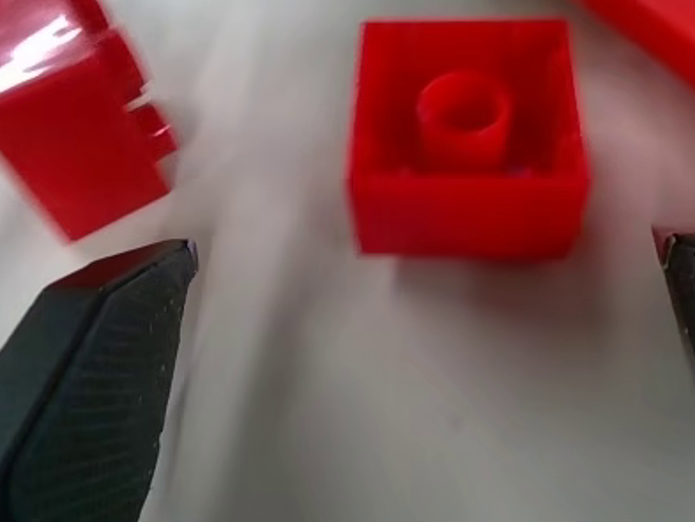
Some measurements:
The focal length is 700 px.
Q1. Range to pixel (547, 388), in m? Reply in plain English.
A1. 0.095 m or so.

Q2. Range to pixel (568, 301), in m? Reply in plain English.
A2. 0.100 m or so.

Q3. Range to pixel (160, 503), in m? Reply in plain English.
A3. 0.095 m or so.

Q4. Range to pixel (94, 368), in m? Reply in plain English.
A4. 0.072 m or so.

Q5. Range to pixel (531, 222), in m? Reply in plain English.
A5. 0.092 m or so.

Q6. Range to pixel (517, 29), in m? Reply in plain English.
A6. 0.093 m or so.

Q7. Need depth of pixel (78, 420) from the camera. (Unit: m) Reply in plain English.
A7. Around 0.069 m.

Q8. How far would I have to move to get from pixel (531, 222) to pixel (517, 29) in a straight line, in m? Reply in plain English.
A8. roughly 0.027 m

